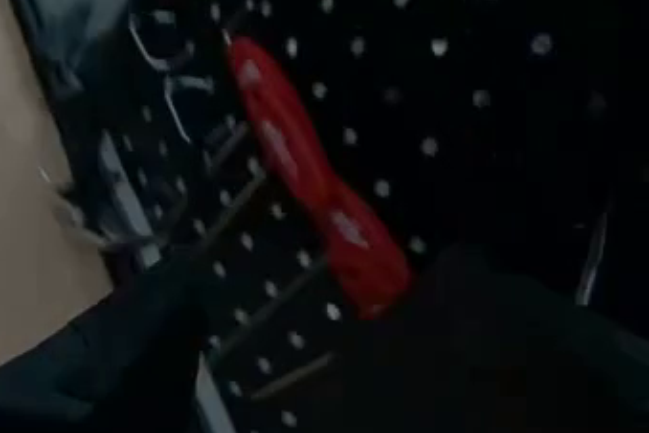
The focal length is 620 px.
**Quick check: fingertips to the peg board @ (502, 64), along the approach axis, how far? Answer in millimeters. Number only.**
162

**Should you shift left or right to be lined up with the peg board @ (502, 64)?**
right

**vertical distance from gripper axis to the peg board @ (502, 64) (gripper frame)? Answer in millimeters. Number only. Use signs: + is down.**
-3

